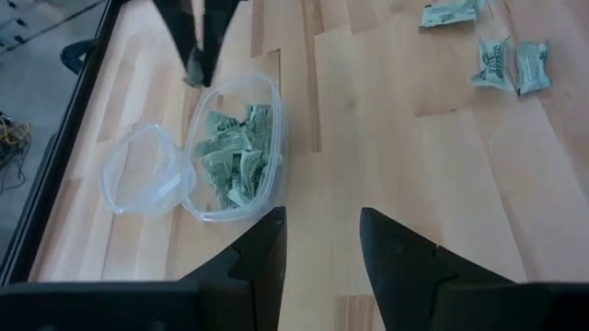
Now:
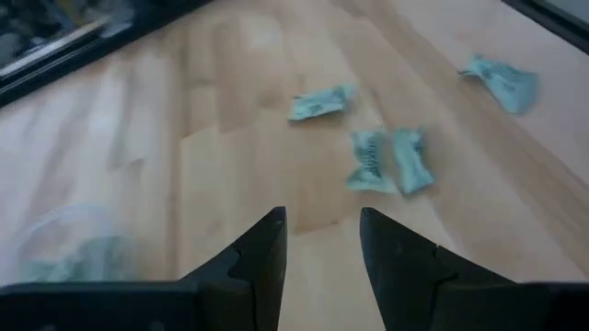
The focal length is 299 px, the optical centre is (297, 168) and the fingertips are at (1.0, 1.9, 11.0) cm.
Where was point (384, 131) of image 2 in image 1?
[510, 41]
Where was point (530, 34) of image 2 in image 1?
out of view
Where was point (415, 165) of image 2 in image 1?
[538, 70]
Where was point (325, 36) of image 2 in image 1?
out of view
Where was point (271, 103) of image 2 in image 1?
[402, 9]
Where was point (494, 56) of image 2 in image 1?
out of view
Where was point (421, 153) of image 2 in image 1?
[544, 61]
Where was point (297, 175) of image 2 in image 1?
[424, 72]
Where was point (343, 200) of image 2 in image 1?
[464, 93]
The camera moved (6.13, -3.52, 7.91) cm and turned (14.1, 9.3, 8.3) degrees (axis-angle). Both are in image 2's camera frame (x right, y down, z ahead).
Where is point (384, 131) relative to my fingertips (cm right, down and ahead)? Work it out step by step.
Match in image 1: (510, 41)
Lens distortion: small, but the shift is too small to rely on once the turn is undone
Depth by eye ≈ 22.0 cm
Right of the camera = (x - centre x) · depth / focal length = (384 - 297) · 22.0 / 299 = 6.4 cm
Down from the camera = (y - centre y) · depth / focal length = (131 - 168) · 22.0 / 299 = -2.7 cm
From the fingertips = (right, down, depth) - fingertips = (6.4, -2.7, 22.0) - (1.0, 1.9, 11.0) = (5.4, -4.6, 11.0) cm
Would the fingertips close on that exact spot? no
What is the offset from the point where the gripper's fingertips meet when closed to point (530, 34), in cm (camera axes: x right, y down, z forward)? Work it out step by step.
Match in image 1: out of view, so can't triangulate
Depth by eye ≈ 22.4 cm
Right of the camera ≈ 17.7 cm
Down from the camera ≈ -10.2 cm
From the fingertips = (right, down, depth) - fingertips = (17.7, -10.2, 22.4) - (1.0, 1.9, 11.0) = (16.7, -12.1, 11.4) cm
Would the fingertips close on that exact spot? no
